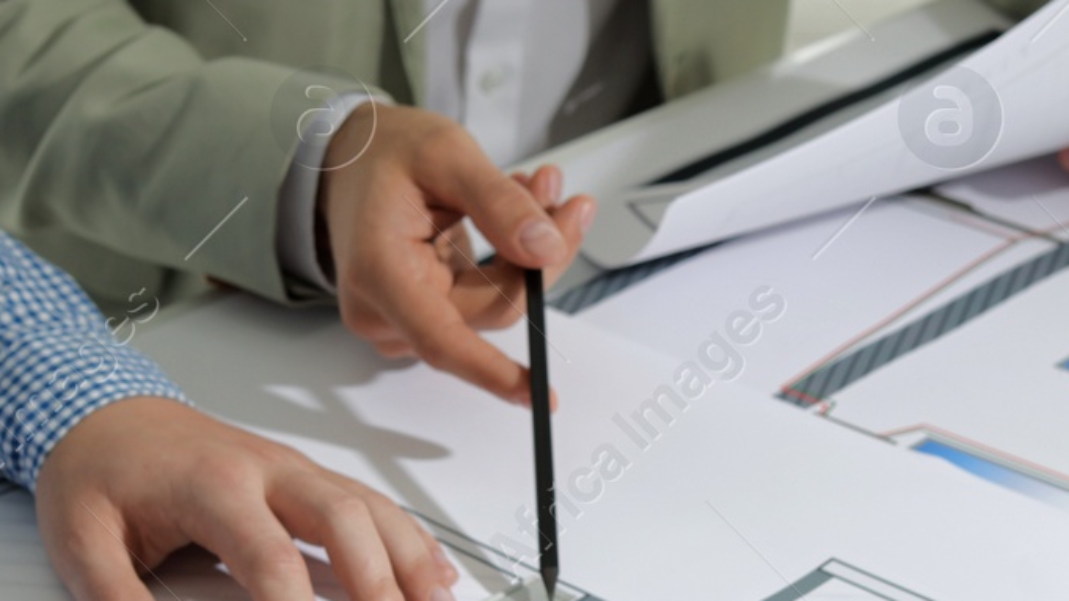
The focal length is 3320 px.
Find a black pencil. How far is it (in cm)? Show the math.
Location: (540, 435)
Edge pixels: (532, 272), (550, 598)
Span in the image = sqrt((550 - 532)^2 + (598 - 272)^2) = 326 px
Physical span: about 12.8 cm
Depth = focal length * physical span / span in the image = 3320 * 12.8 / 326 = 130.4 cm
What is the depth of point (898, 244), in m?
1.534
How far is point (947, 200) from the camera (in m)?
1.575
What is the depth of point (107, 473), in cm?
128.9
